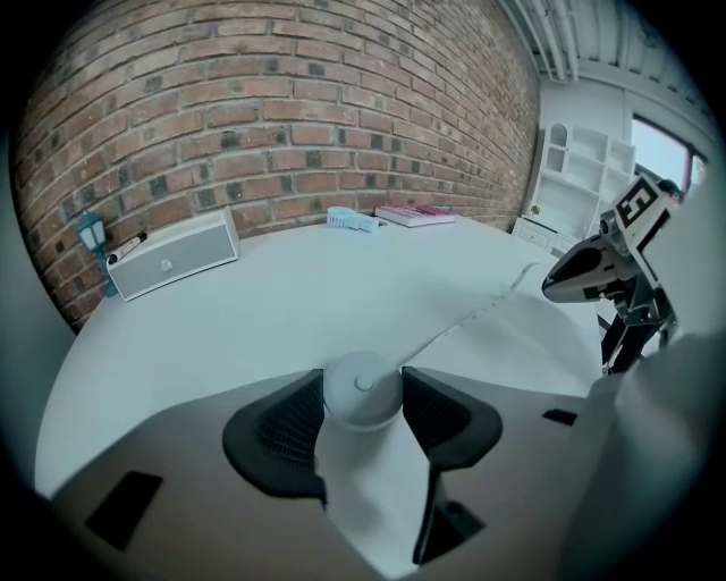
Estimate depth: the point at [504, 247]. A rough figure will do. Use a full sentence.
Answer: The point at [504, 247] sits 38 cm from the camera.
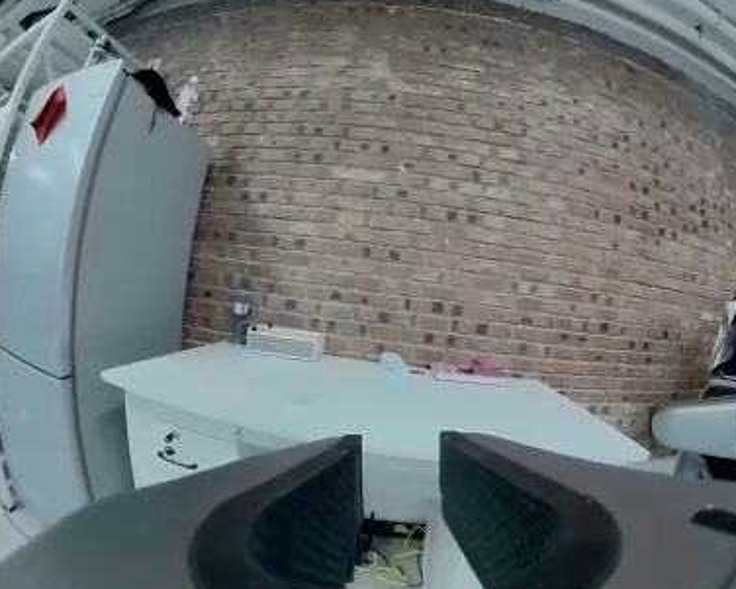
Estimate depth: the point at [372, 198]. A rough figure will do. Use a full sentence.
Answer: The point at [372, 198] sits 109 cm from the camera.
